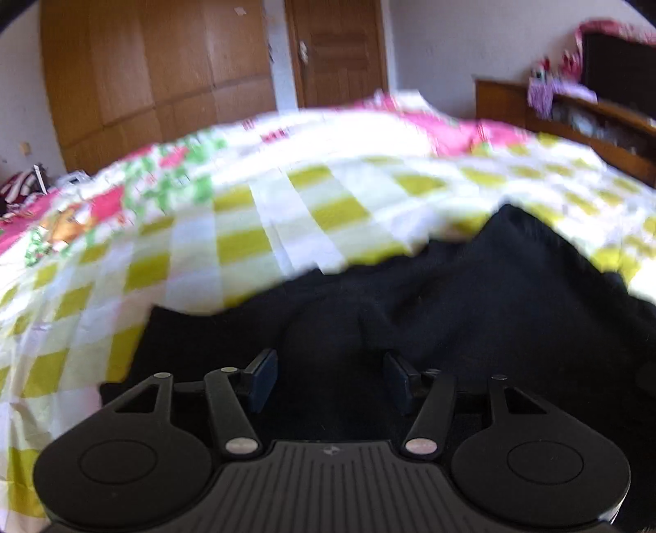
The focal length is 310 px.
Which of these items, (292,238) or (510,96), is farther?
(510,96)

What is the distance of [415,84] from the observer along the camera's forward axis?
2.198 m

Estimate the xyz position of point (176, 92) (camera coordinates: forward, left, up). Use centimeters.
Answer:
(152.7, 101.7, 126.7)

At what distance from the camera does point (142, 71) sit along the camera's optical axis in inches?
52.62

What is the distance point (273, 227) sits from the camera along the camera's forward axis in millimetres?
328

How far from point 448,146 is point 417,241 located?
363mm

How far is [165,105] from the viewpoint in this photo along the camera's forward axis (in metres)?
1.552

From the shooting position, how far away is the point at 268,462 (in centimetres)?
5.5

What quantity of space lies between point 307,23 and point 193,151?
7.527ft

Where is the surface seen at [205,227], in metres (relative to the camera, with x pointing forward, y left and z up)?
(0.342, 0.151, 0.069)

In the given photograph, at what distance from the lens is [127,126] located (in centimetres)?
152.0

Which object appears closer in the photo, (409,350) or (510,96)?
(409,350)

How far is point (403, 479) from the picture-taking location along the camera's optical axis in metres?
0.049

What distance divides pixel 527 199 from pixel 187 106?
2.071 meters

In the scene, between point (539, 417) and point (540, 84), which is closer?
point (539, 417)

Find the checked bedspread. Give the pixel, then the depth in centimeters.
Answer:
(246, 229), 32.9 centimeters

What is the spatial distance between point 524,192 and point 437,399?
0.373 m

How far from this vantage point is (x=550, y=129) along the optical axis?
2.800ft
